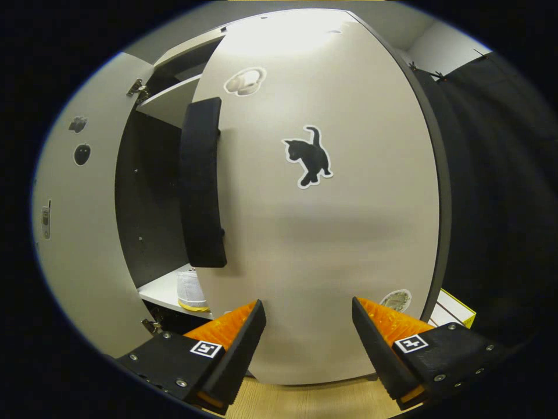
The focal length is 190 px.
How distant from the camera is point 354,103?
0.20m

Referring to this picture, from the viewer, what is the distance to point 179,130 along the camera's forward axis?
0.47 m

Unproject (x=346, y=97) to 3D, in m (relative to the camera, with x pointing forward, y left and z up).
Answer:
(0.205, -0.088, 0.181)

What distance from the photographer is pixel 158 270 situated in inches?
14.64

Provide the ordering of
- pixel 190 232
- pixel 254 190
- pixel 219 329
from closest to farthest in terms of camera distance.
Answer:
pixel 219 329 → pixel 190 232 → pixel 254 190

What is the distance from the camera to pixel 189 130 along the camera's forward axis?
173mm

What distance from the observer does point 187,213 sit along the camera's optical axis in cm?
17.7

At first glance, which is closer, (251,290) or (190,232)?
(190,232)

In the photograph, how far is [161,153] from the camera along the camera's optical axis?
0.41 metres

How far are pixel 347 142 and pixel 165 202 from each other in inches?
18.08

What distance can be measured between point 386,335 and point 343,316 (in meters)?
0.17

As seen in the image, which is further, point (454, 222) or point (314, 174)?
point (454, 222)

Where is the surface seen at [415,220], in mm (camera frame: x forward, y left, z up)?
(204, -185, -16)

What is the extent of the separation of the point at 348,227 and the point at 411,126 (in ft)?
0.67

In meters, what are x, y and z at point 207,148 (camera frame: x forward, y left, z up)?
(0.175, 0.076, 0.071)

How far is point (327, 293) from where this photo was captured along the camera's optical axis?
0.21m

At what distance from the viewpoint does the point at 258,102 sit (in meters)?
0.21

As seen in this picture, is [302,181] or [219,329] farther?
[302,181]

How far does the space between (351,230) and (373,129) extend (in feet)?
0.52

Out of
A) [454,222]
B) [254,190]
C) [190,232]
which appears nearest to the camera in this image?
[190,232]

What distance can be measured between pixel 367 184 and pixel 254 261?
0.579 feet

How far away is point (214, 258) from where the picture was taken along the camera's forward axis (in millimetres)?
180

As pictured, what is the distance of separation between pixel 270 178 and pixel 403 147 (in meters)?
0.19
